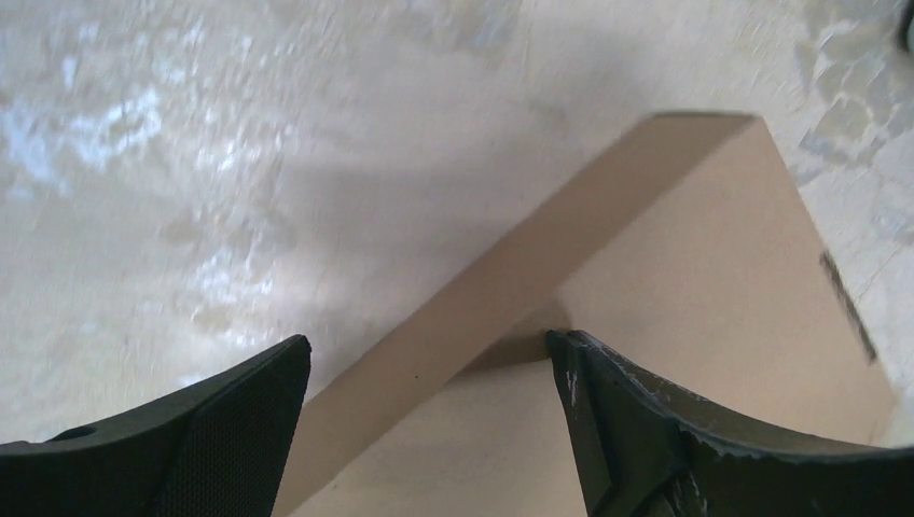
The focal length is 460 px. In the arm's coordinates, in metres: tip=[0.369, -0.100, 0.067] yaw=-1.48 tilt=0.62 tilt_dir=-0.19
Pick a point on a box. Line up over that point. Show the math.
Box: pixel (668, 268)
Where the gripper would land: (419, 287)
Offset right in the image ~ 0.076 m
Offset up in the image ~ 0.021 m
Image right, in the arm's axes = (cos(yaw), sin(yaw)) = (cos(-1.48), sin(-1.48)) = (0.091, -0.996)
Image up, in the arm's axes = (-sin(yaw), cos(yaw)) = (0.996, 0.091)
Move = offset right * image right + offset up * image up = 0.076 * (0.091, -0.996) + 0.021 * (0.996, 0.091) = (0.028, -0.074) m
Target = tip + move = (0.369, -0.100) + (0.028, -0.074) = (0.397, -0.174) m
Length of the move = sqrt(0.028**2 + (-0.074)**2) = 0.079 m
Already lined up (within 0.02 m)? 0.079 >= 0.02, so no
